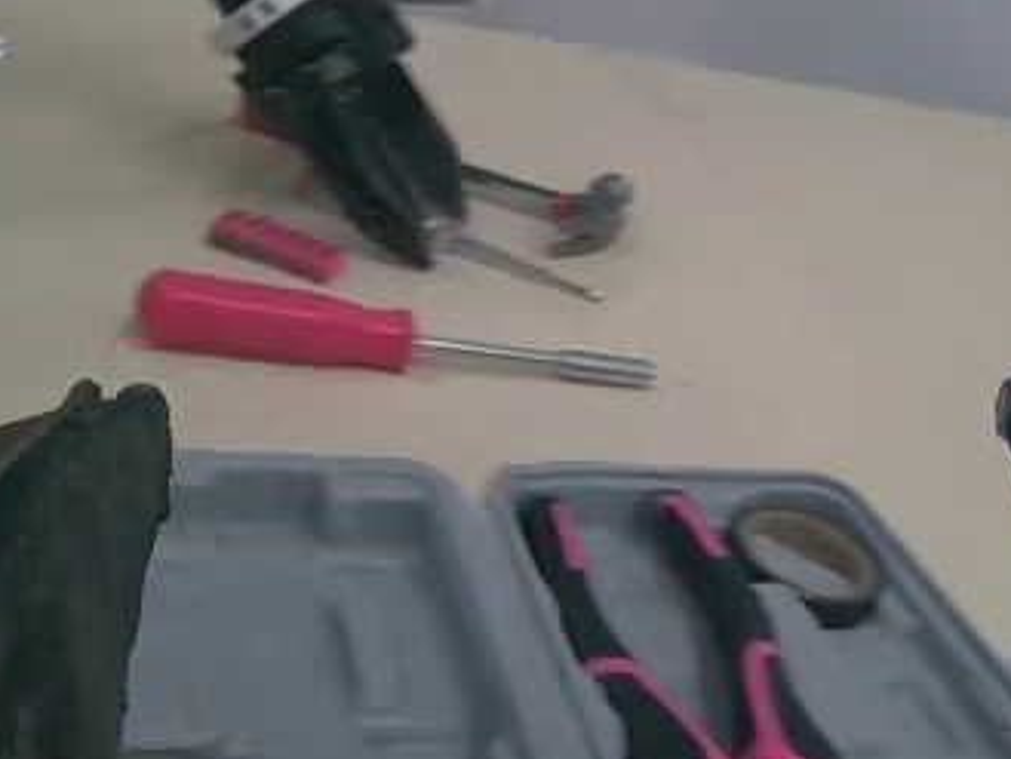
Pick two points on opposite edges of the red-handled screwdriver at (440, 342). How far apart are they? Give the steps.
Physical size ≈ 17.3 cm
Opposite edges: (138, 305), (656, 369)
Size in pixels = sqrt((656 - 138)^2 + (369 - 305)^2) = 522 px
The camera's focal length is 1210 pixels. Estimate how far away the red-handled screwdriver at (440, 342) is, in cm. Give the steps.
Distance = focal length * physical size / size in pixels = 1210 * 17.3 / 522 = 40.1 cm
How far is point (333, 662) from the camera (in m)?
0.26
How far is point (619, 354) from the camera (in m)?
0.43
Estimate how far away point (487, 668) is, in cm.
26.0
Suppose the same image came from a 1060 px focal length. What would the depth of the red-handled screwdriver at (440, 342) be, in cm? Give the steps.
Distance = focal length * physical size / size in pixels = 1060 * 17.3 / 522 = 35.1 cm
